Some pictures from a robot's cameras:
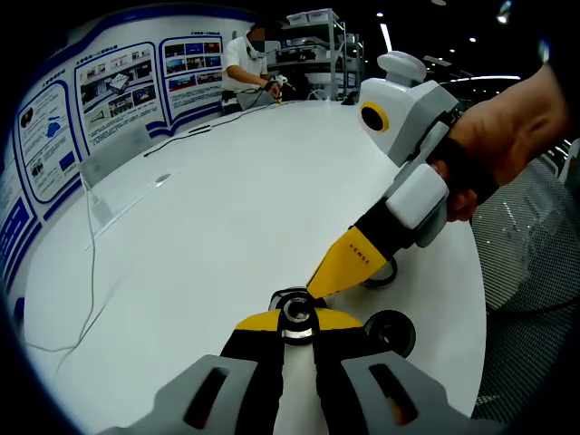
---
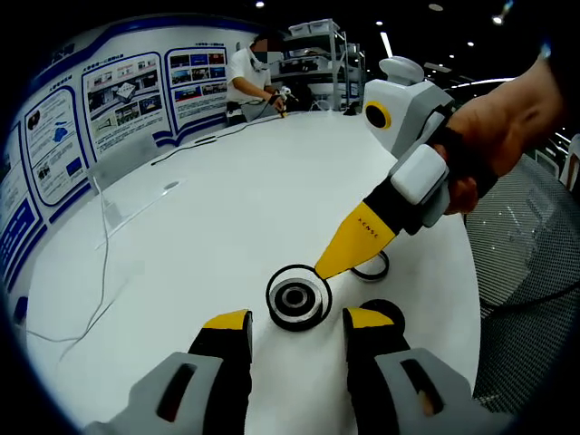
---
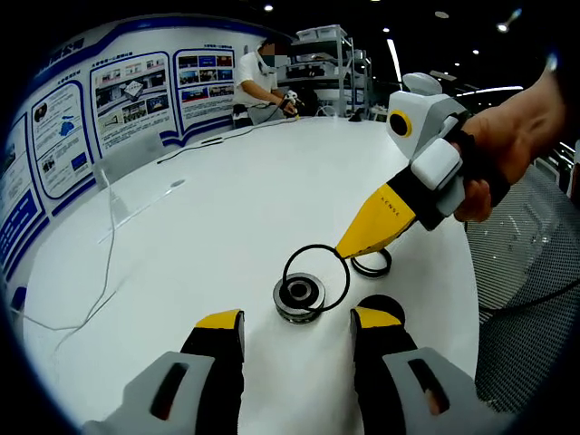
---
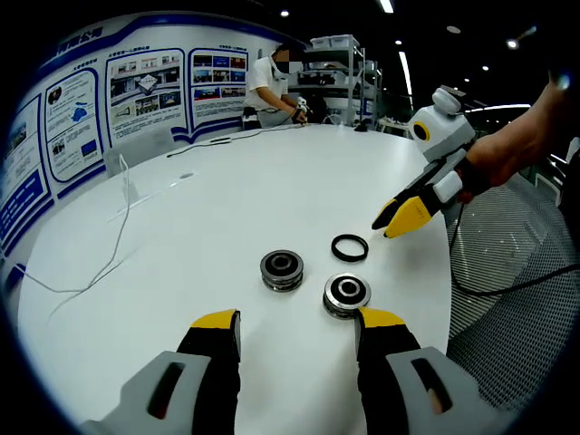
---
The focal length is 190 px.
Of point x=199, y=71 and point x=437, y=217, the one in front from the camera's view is point x=437, y=217.
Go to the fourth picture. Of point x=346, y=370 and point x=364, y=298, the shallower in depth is point x=346, y=370.
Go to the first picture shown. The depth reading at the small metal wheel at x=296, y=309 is one hundred twenty-four millimetres.
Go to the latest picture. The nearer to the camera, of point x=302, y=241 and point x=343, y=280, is point x=343, y=280.
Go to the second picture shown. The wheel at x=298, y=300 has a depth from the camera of one hundred forty millimetres.
